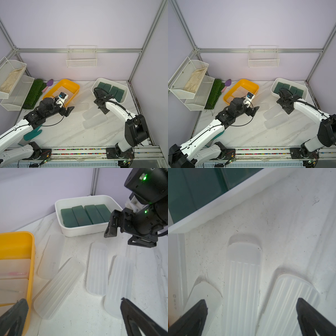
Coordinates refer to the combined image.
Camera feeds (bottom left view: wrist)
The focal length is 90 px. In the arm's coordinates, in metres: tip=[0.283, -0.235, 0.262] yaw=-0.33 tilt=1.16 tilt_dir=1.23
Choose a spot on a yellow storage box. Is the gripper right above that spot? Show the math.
Yellow storage box: at (32, 255)
Spot straight below the gripper: (74, 324)
Error right in the picture ~ -0.150 m
Error up in the picture ~ 0.180 m
Picture right, in the arm's axes = (cos(yaw), sin(yaw)) = (cos(-0.33), sin(-0.33)) = (0.946, -0.324)
Picture up, in the arm's axes = (-sin(yaw), cos(yaw)) = (0.324, 0.946)
Move = error right * picture right + error up * picture up = -0.150 * (0.946, -0.324) + 0.180 * (0.324, 0.946) = (-0.084, 0.219) m
Target = tip + move = (0.283, -0.235) + (-0.084, 0.219) = (0.199, -0.016) m
Distance to move = sqrt((-0.084)**2 + 0.219**2) = 0.235 m
Lined up (within 0.02 m)? 0.235 >= 0.02, so no
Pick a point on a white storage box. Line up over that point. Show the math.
White storage box: at (89, 230)
Spot straight below the gripper: (74, 324)
Error right in the picture ~ 0.067 m
Error up in the picture ~ 0.338 m
Picture right, in the arm's axes = (cos(yaw), sin(yaw)) = (cos(-0.33), sin(-0.33)) = (0.946, -0.324)
Picture up, in the arm's axes = (-sin(yaw), cos(yaw)) = (0.324, 0.946)
Move = error right * picture right + error up * picture up = 0.067 * (0.946, -0.324) + 0.338 * (0.324, 0.946) = (0.173, 0.298) m
Target = tip + move = (0.283, -0.235) + (0.173, 0.298) = (0.456, 0.063) m
Distance to move = sqrt(0.173**2 + 0.298**2) = 0.345 m
Lined up before moving (within 0.02 m)? 0.345 >= 0.02, so no
